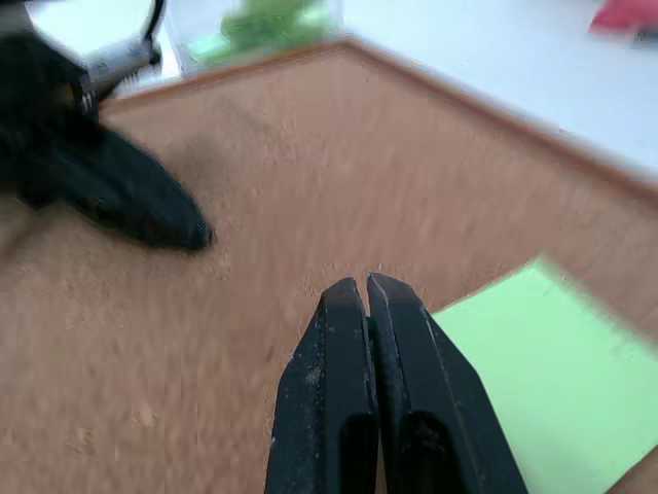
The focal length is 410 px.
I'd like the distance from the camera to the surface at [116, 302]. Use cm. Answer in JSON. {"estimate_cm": 14.3}
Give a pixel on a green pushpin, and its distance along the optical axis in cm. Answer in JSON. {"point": null, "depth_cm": null}
